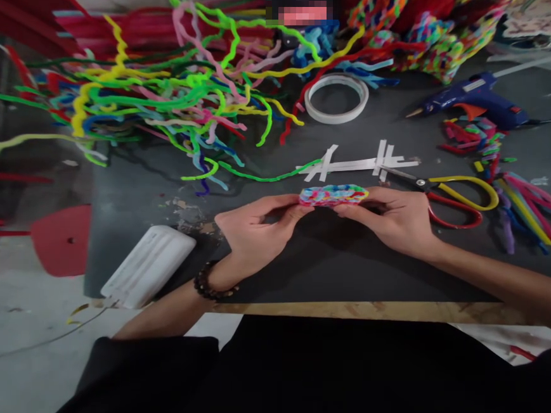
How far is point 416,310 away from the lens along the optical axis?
246 mm

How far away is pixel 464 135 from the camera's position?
23.7cm

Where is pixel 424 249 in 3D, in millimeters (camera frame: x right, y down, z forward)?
(164, 64, 196)

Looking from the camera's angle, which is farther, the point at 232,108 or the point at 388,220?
the point at 232,108

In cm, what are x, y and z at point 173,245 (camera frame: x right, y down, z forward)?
(-13.8, 7.3, 30.6)

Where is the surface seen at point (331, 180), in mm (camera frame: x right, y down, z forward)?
(84, -51, 286)

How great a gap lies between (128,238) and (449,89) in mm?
549

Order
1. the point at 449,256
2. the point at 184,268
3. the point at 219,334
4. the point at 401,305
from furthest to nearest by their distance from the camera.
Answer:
1. the point at 219,334
2. the point at 184,268
3. the point at 401,305
4. the point at 449,256

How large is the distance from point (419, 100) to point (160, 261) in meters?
0.478

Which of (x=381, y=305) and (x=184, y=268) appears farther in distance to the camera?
(x=184, y=268)

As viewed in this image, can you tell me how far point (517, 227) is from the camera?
0.703ft

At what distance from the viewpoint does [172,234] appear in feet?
1.026

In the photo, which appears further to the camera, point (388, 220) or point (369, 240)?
point (369, 240)

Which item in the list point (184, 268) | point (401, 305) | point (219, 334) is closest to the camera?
point (401, 305)

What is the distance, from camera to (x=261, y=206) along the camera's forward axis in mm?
211

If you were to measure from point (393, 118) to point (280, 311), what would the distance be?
0.409m

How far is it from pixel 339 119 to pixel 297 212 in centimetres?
20.0

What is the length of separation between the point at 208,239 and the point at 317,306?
206mm

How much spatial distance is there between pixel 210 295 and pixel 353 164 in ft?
0.951

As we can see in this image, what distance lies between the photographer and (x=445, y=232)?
0.242m

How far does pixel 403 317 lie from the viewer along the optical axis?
0.250 metres

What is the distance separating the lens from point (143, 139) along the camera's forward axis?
363mm

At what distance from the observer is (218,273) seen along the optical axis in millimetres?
252
